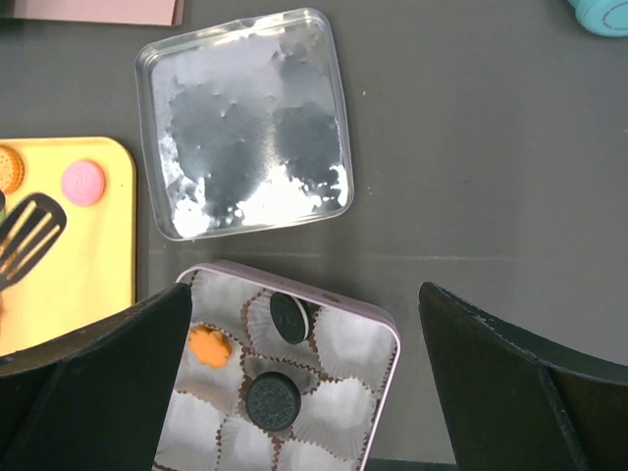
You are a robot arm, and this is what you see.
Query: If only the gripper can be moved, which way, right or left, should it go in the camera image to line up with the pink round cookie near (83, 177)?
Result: Left
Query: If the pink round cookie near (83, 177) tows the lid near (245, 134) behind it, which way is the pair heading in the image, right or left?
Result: Left
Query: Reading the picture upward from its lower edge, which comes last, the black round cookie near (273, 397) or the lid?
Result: The lid
